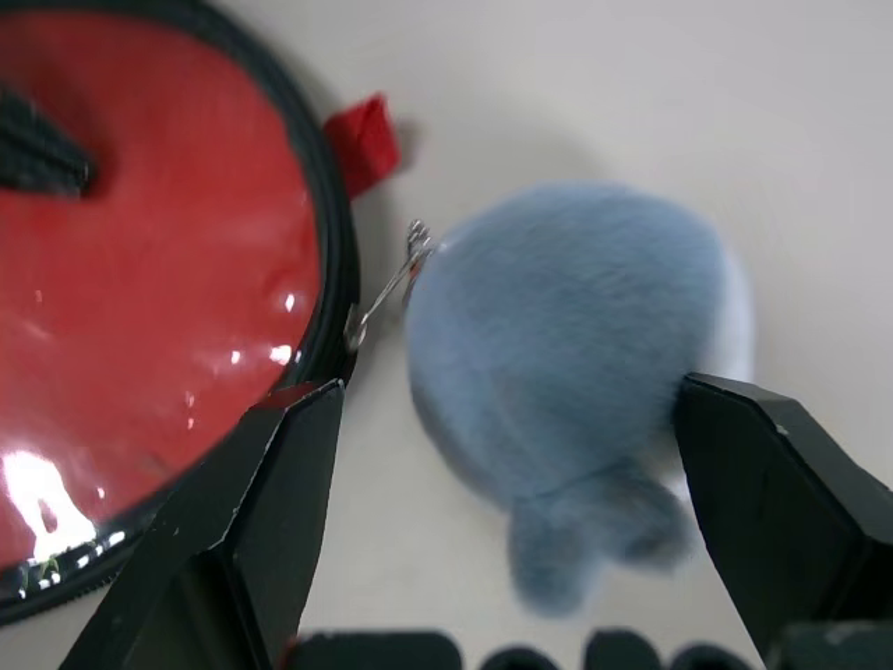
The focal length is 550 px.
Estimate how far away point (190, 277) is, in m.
0.15
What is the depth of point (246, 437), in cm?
7.3
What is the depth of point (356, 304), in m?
0.15
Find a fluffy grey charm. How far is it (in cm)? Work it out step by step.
Location: (586, 362)
Endpoints: (509, 200), (683, 553)
Size in the image = sqrt((683 - 509)**2 + (553 - 200)**2) = 394 px
Actual size ~ 6.9 cm
Depth = focal length * actual size / size in the image = 550 * 6.9 / 394 = 9.6 cm
